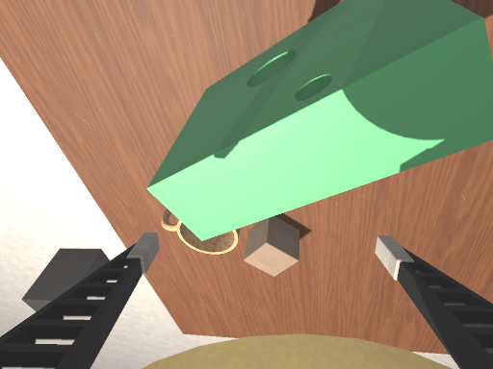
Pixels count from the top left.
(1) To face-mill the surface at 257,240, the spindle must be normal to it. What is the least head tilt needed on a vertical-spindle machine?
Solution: 90°
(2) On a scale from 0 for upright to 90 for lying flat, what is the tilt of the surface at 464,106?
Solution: 90°
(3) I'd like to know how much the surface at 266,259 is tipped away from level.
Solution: 0°
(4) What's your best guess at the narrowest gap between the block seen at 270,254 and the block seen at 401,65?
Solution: 15 centimetres
